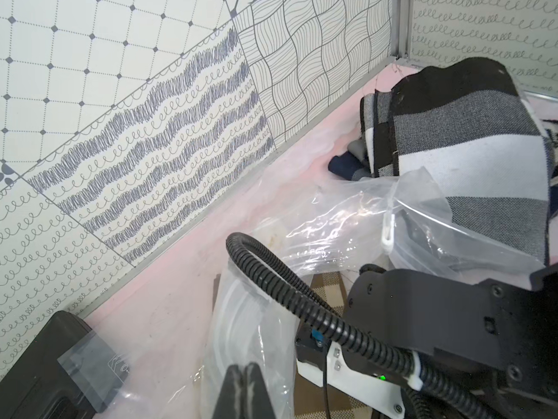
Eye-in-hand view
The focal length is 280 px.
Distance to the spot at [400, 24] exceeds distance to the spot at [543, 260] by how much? about 36.1 centimeters
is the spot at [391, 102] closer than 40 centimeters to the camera no
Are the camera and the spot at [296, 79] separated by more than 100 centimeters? no
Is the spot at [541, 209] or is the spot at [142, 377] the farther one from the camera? the spot at [142, 377]
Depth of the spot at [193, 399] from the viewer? about 39.5 centimeters
